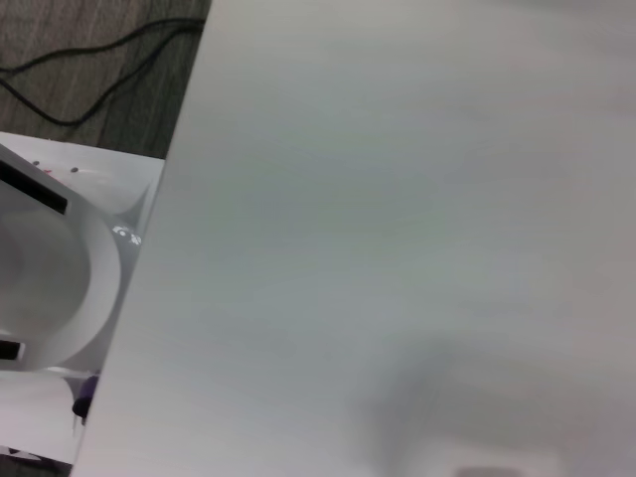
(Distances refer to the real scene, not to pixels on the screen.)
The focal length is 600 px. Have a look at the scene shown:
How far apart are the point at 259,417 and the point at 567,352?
11.2 cm

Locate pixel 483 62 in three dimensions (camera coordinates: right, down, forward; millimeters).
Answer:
(64, -72, 246)

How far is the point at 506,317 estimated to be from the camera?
0.219 metres

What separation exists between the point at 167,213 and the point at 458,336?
123 millimetres

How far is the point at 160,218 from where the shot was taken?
24.2 cm

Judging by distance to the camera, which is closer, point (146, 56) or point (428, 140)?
point (428, 140)

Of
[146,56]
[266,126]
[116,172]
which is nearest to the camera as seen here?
[266,126]

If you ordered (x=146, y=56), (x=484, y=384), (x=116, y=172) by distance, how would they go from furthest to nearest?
1. (x=146, y=56)
2. (x=116, y=172)
3. (x=484, y=384)

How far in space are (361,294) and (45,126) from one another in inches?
41.76

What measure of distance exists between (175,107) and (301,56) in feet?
2.944

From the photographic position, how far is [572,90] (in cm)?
23.9

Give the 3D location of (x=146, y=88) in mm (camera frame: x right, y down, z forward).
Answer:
(-327, -278, 1112)

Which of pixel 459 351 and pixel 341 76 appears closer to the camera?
pixel 459 351

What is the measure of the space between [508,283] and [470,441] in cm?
5.8

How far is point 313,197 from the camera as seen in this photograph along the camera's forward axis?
0.238 m

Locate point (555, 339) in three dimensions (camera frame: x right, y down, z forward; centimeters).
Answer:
(8.2, 3.5, 21.5)

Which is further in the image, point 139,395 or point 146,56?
point 146,56

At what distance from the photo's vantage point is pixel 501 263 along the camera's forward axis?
224 millimetres

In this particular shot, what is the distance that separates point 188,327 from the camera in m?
0.229

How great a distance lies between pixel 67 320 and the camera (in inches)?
26.00

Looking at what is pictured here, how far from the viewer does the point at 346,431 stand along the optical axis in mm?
214

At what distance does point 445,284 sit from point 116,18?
1.119 m

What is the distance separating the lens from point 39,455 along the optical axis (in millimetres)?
699
